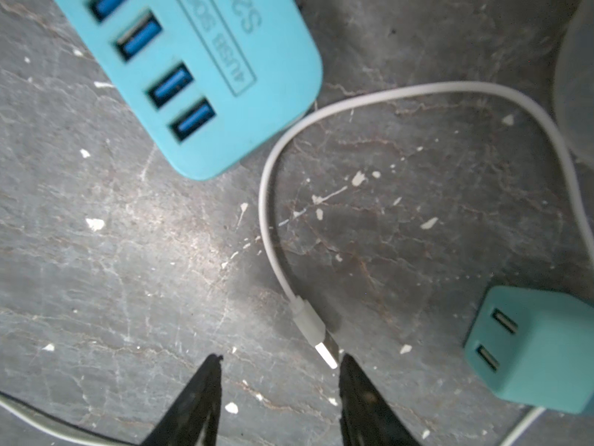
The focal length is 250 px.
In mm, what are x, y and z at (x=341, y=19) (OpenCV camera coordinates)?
(15, -65, 87)

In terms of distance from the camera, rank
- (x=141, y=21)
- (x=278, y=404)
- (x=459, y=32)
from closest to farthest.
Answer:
(x=141, y=21), (x=459, y=32), (x=278, y=404)

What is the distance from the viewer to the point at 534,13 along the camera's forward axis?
91mm

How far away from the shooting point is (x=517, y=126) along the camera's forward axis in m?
0.10

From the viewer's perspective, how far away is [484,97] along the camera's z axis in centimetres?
9.7

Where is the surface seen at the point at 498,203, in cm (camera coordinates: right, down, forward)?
(8.4, -0.7, 10.9)

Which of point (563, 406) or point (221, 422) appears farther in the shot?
point (563, 406)

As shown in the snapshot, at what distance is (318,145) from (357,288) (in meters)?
0.06

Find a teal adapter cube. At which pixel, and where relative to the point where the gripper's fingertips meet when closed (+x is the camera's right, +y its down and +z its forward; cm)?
(541, 348), offset (9.7, -0.7, 0.5)

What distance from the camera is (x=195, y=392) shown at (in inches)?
2.66

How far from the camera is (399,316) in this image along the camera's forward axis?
12.3cm

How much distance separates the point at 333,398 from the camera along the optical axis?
13.6 centimetres

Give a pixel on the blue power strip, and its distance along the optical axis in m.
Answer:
[209, 77], 0.064 m

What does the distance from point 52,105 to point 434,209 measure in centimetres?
15.5

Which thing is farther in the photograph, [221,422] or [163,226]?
[163,226]

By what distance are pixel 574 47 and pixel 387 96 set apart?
0.07 meters

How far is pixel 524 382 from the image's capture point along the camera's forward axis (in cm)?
10.5

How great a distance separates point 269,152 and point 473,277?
0.11 m

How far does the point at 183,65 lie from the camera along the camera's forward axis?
66 millimetres
